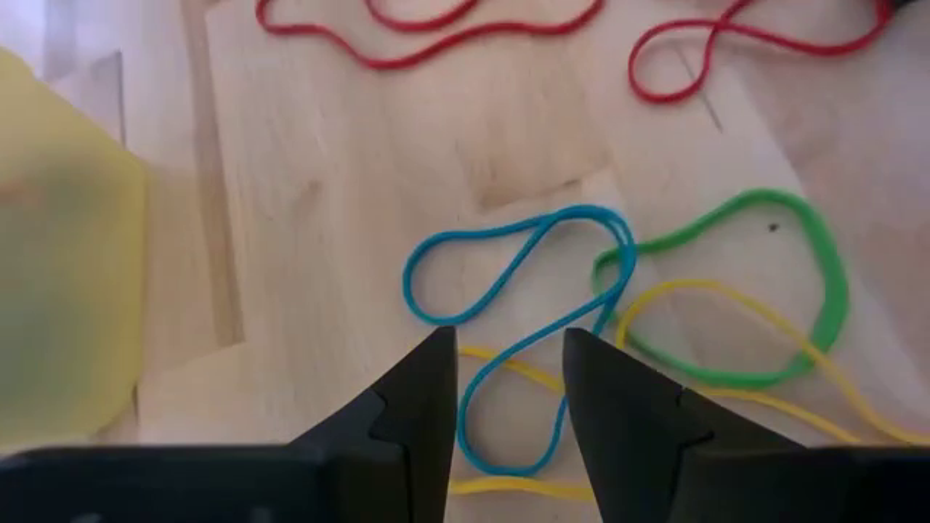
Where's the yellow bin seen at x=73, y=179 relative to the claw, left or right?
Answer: Left.
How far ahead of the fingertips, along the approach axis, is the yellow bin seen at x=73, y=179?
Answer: 54 millimetres.
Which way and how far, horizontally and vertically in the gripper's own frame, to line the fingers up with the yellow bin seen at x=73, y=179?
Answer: 139 millimetres left; 30 millimetres up.
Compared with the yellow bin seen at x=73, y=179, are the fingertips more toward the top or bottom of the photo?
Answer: Bottom.
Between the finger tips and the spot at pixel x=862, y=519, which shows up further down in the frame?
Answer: The spot at pixel x=862, y=519.
